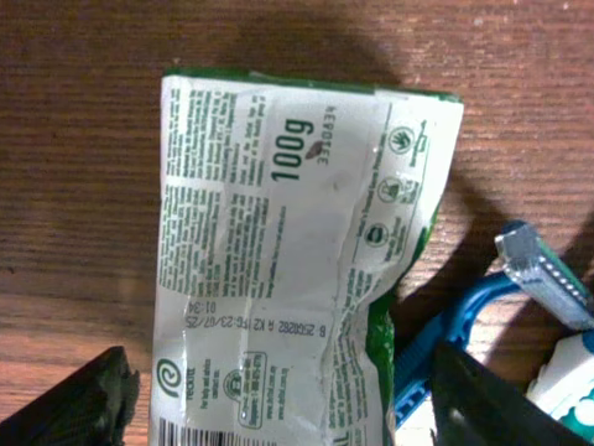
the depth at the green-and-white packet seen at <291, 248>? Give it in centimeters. 7.5 cm from the camera.
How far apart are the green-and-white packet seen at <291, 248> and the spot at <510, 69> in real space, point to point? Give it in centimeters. It comes to 7.1 cm.
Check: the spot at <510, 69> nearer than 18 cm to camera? yes
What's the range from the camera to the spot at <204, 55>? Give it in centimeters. Estimated at 9.4 cm.
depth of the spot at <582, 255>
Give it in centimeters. Close to 11.1 cm.
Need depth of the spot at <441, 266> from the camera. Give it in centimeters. Looks like 10.9 cm.
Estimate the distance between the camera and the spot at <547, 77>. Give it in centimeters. That's 10.1 cm.
